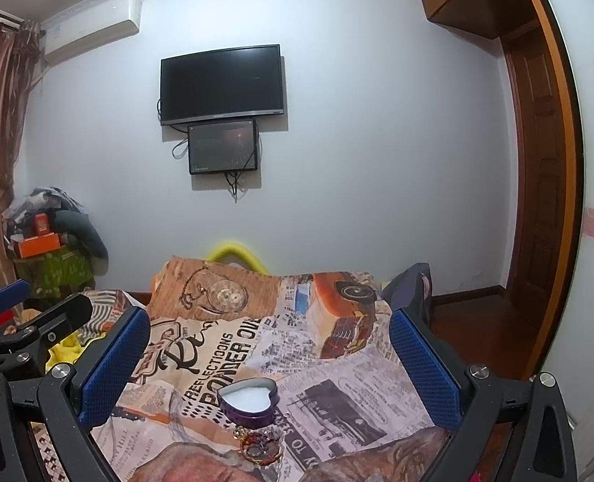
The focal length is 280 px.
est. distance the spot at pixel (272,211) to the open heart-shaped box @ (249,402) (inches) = 51.8
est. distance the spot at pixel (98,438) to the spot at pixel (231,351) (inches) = 13.1
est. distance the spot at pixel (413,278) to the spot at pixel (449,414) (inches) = 63.9
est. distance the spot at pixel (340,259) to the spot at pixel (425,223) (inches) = 24.1
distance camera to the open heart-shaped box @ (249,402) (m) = 0.403
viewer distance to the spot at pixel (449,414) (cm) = 6.4
